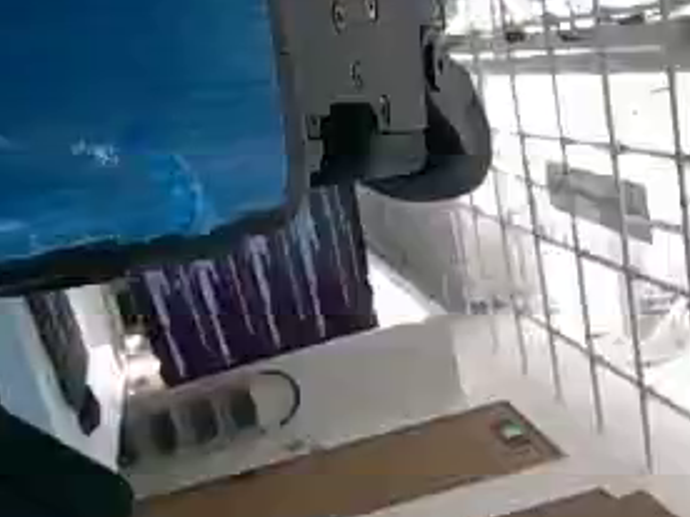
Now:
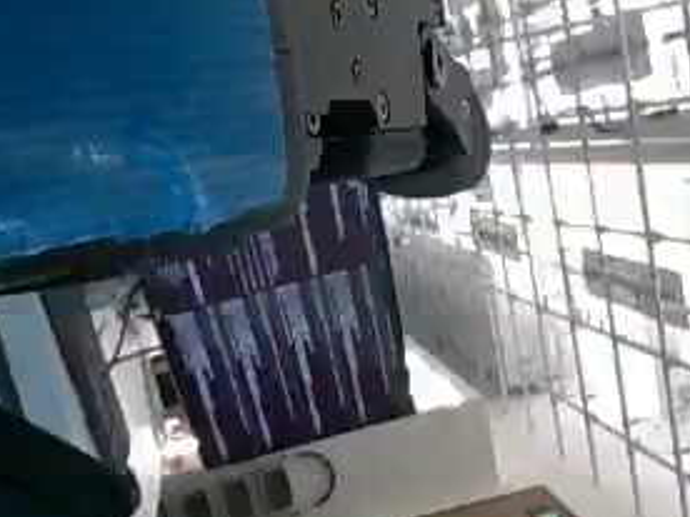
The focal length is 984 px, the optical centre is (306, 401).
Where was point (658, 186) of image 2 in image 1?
[624, 96]
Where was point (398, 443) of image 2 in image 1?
[361, 360]
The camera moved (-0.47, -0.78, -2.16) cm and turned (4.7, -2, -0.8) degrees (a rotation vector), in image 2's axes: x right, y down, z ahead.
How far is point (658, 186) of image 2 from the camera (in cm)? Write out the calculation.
In image 1: (624, 96)
Lens distortion: small
Corrected for the turn = (624, 96) rotated by (-4.7, 2, 0.8) degrees = (659, 184)
Shift in y = 184 − 186 = -2 px, too small to triangulate
Depth ≈ 416.2 cm
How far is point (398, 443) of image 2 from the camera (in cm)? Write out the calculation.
In image 1: (361, 360)
Lens distortion: small
Corrected for the turn = (361, 360) rotated by (-4.7, 2, 0.8) degrees = (396, 442)
Shift in x = 396 − 398 = -2 px, too small to triangulate
Depth ≈ 476.1 cm
